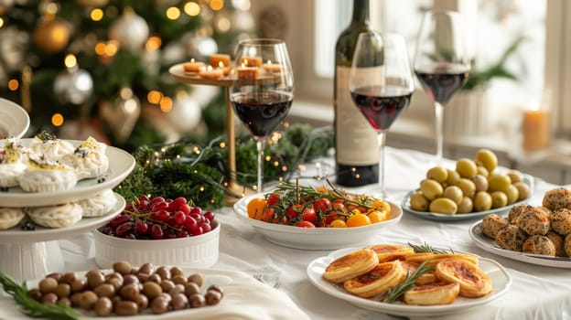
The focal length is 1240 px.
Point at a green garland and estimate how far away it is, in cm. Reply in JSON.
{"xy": [214, 168], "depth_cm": 200.4}
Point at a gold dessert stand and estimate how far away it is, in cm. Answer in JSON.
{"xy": [231, 131], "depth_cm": 204.5}
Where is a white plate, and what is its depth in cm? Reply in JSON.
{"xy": [410, 310], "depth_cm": 148.9}
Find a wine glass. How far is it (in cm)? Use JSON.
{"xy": [382, 83], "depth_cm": 192.6}
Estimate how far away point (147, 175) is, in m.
1.95
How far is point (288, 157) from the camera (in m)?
2.17
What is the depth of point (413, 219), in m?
1.90
